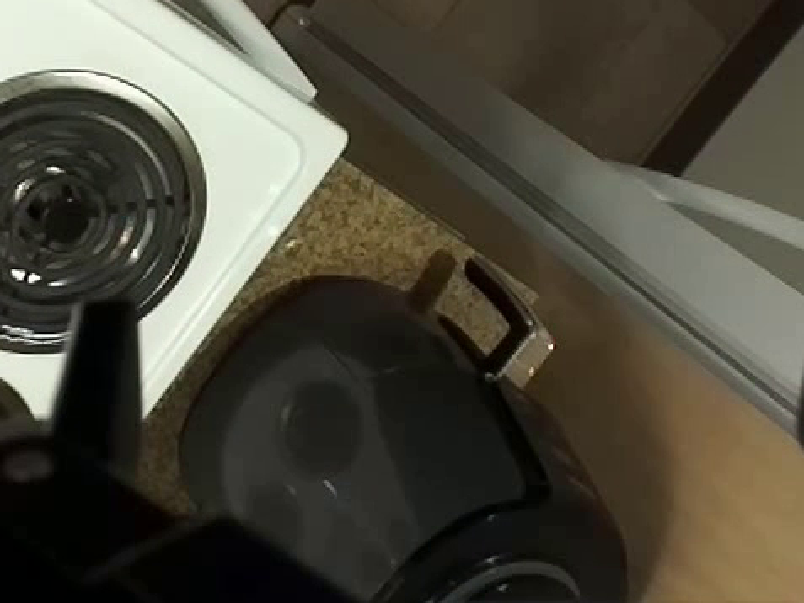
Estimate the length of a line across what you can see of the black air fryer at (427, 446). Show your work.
Actual size ~ 32.5 cm
Edges: (184, 476), (559, 431)
Size in pixels = sqrt((559 - 184)**2 + (476 - 431)**2) = 378 px
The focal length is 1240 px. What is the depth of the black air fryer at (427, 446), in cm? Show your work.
Depth = focal length * actual size / size in pixels = 1240 * 32.5 / 378 = 106.6 cm
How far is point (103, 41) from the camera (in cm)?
92.2
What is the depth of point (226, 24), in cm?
102.7
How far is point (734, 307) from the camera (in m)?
1.103
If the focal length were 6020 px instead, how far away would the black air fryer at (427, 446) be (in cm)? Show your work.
Depth = focal length * actual size / size in pixels = 6020 * 32.5 / 378 = 517.6 cm
